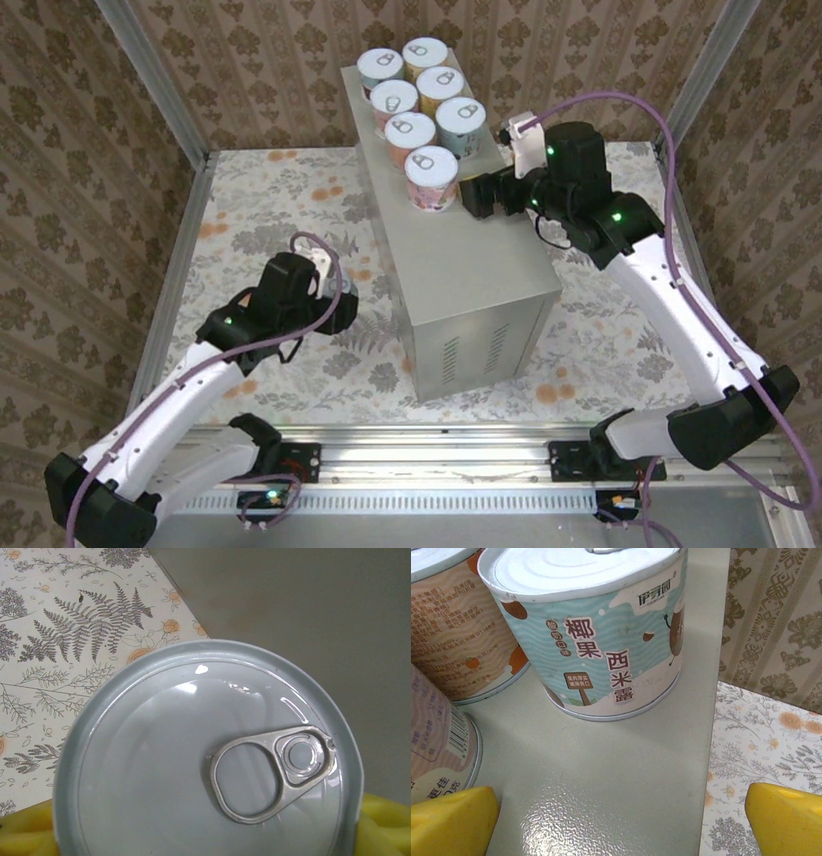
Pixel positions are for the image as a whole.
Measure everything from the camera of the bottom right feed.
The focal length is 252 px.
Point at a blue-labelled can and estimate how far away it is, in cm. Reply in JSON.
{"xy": [597, 644], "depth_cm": 8.1}
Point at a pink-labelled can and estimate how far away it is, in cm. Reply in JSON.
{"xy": [436, 740], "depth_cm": 8.8}
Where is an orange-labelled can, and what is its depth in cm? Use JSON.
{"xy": [456, 632], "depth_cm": 10.3}
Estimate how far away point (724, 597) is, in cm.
16.2
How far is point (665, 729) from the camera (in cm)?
10.8
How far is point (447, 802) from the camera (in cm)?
7.7
